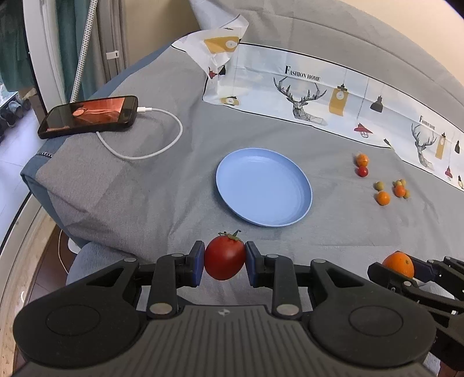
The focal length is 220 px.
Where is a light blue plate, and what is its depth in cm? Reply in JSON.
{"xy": [261, 185], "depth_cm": 43.5}
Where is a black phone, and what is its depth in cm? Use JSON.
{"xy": [115, 113], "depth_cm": 26.3}
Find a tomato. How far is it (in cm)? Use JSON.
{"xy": [224, 254], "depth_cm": 13.2}
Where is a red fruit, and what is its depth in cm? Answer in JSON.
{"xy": [363, 172], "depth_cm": 49.9}
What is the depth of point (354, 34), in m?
0.474
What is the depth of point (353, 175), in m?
0.507
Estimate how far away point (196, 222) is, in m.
0.369
